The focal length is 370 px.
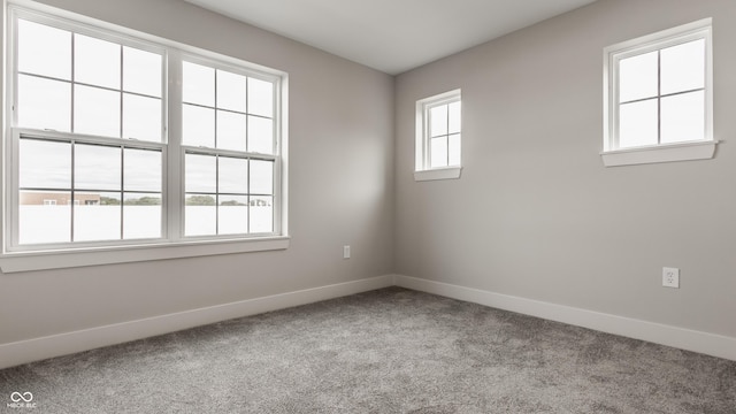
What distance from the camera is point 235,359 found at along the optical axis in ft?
7.23

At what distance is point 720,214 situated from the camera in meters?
2.25

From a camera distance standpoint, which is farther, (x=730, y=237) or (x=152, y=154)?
(x=152, y=154)

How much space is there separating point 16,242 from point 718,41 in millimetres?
4370

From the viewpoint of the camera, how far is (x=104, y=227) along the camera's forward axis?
2.48m

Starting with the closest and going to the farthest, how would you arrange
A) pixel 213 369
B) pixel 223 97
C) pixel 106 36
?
1. pixel 213 369
2. pixel 106 36
3. pixel 223 97

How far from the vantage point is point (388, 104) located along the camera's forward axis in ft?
13.9

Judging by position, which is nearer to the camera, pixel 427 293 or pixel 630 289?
pixel 630 289

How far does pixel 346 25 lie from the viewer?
313cm

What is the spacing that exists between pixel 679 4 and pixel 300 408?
3.28 m

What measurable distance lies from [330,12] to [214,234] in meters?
1.99

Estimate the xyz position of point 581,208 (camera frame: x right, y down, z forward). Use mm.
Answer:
(1632, 13, 2836)

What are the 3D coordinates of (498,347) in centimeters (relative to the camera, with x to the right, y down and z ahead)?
(84, 91, 238)

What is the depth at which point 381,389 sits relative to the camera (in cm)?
184

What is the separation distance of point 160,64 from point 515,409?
10.3ft

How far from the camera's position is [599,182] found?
2.73 metres

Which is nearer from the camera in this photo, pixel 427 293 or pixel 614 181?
pixel 614 181

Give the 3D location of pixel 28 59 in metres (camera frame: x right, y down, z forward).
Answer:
(-2.05, -0.89, 2.23)

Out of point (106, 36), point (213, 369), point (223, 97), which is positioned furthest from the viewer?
point (223, 97)

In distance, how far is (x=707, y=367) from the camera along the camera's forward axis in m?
2.09

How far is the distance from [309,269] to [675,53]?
326cm

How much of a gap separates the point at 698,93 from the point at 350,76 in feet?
9.22

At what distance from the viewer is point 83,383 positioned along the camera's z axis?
6.22 ft
